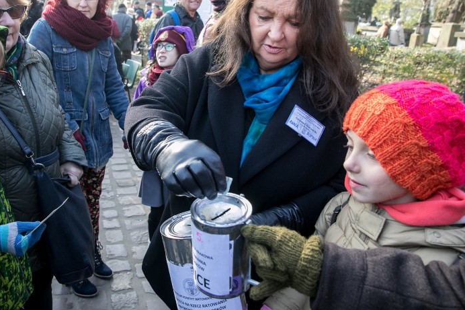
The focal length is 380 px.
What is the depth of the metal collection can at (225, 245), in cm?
106.6
